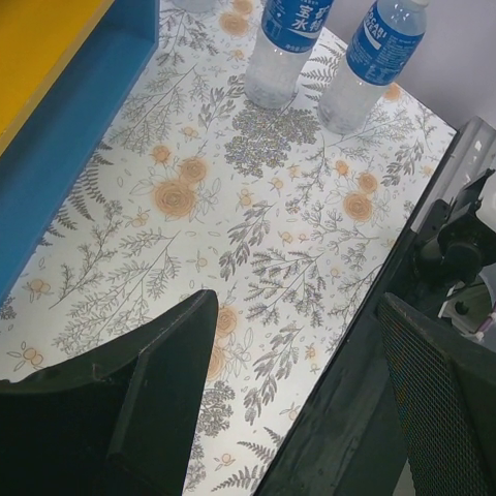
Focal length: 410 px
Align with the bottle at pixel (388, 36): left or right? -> right
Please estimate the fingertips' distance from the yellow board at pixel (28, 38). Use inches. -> approximately 11.5 inches
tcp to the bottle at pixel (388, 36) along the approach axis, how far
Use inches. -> approximately 13.5 inches
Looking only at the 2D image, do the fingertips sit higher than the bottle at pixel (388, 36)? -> no
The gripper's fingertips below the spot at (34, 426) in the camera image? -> no
